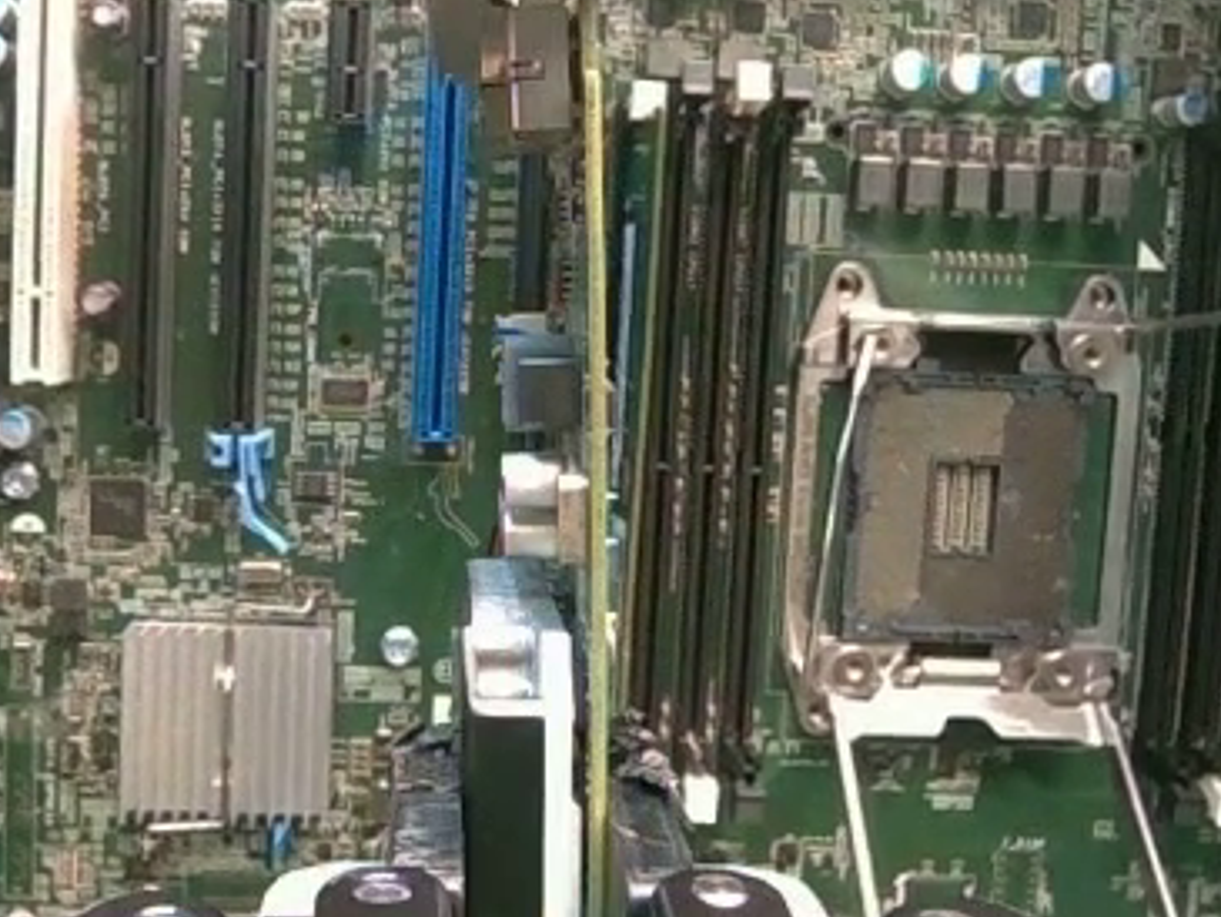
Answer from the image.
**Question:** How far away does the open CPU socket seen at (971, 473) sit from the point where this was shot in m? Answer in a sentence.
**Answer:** I'd say 0.285 m.

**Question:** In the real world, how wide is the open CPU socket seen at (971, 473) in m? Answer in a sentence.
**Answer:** That'd be about 0.078 m.

